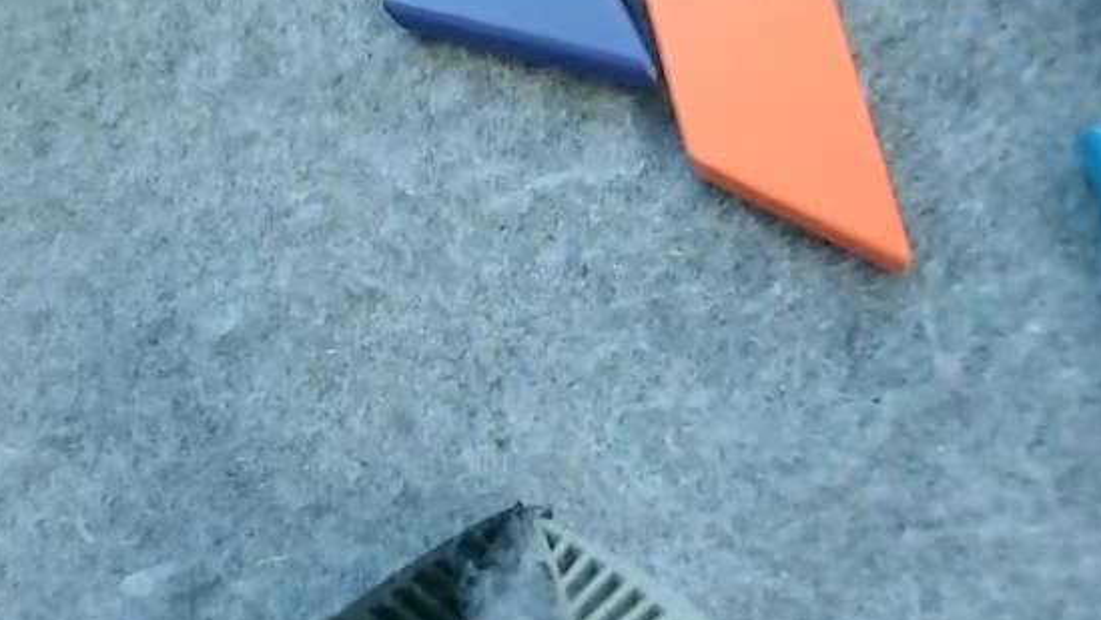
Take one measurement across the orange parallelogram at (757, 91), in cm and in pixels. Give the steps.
Real size ≈ 2.5 cm
Edge pixels: (676, 116), (852, 63)
Apparent size = √((852 - 676)² + (116 - 63)²) = 184 px
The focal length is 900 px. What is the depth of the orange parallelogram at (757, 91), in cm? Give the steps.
Distance = focal length · real size / apparent size = 900 · 2.5 / 184 = 12.2 cm
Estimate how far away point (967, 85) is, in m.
0.129
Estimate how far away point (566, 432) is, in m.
0.141
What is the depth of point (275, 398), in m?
0.156
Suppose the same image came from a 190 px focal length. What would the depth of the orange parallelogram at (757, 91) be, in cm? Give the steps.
Distance = focal length · real size / apparent size = 190 · 2.5 / 184 = 2.6 cm
